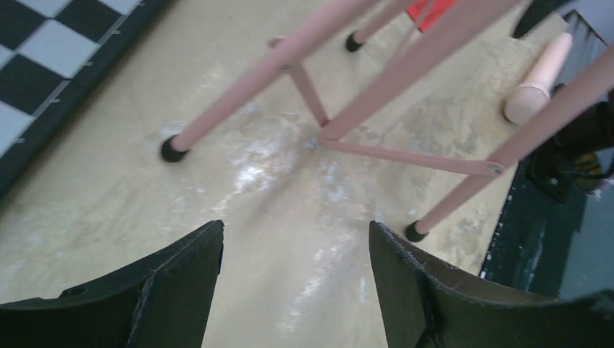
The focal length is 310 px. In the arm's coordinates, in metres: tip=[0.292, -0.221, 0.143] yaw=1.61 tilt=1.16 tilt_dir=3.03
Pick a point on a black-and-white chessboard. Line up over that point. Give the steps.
Black-and-white chessboard: at (66, 38)
Going straight down, the gripper lands at: (250, 246)
Offset right in the image ~ -0.153 m
Offset up in the image ~ 0.147 m
Image right, in the arm's axes = (cos(yaw), sin(yaw)) = (cos(1.61), sin(1.61)) = (-0.039, 0.999)
Image up, in the arm's axes = (-sin(yaw), cos(yaw)) = (-0.999, -0.039)
Move = offset right * image right + offset up * image up = -0.153 * (-0.039, 0.999) + 0.147 * (-0.999, -0.039) = (-0.141, -0.159) m
Goal = tip + move = (0.292, -0.221) + (-0.141, -0.159) = (0.151, -0.380) m
Length of the move = sqrt((-0.141)**2 + (-0.159)**2) = 0.213 m
Lined up to begin with (within 0.02 m)? 0.213 >= 0.02, so no
